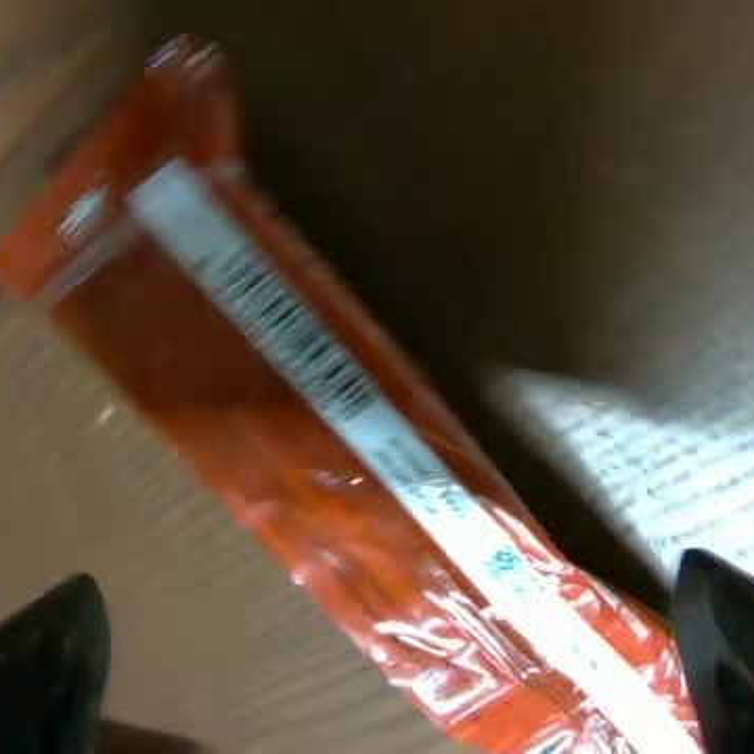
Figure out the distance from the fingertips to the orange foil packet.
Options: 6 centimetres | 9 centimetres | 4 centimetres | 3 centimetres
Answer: 6 centimetres
